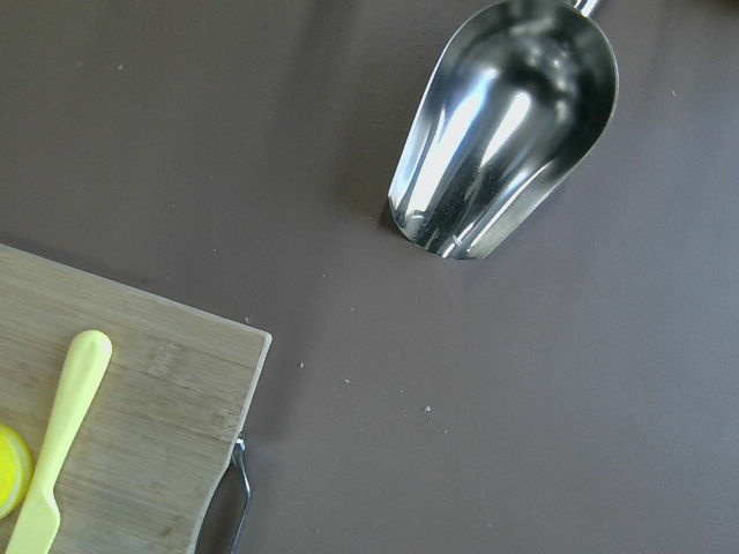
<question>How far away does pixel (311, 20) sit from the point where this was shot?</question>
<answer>About 324 mm.</answer>
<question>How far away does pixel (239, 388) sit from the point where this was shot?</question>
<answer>About 307 mm.</answer>
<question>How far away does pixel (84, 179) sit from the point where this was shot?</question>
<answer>About 320 mm.</answer>
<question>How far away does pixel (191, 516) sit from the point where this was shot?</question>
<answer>About 304 mm.</answer>
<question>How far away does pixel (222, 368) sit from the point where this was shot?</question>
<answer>About 307 mm.</answer>
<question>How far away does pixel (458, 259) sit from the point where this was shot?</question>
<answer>About 313 mm.</answer>
